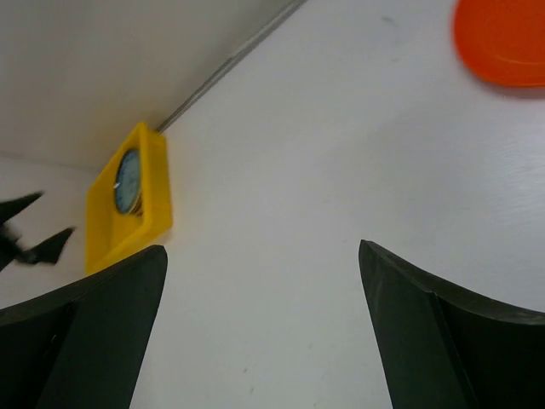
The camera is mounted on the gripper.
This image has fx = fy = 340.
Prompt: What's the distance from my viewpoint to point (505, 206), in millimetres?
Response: That's 269 millimetres.

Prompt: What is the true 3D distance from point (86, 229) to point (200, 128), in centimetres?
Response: 50.7 centimetres or so.

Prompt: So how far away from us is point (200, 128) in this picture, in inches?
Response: Close to 25.2 inches.

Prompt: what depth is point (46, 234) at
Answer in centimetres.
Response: Roughly 84.7 centimetres.

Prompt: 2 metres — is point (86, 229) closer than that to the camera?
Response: yes

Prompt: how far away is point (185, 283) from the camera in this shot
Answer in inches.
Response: Roughly 24.0 inches.

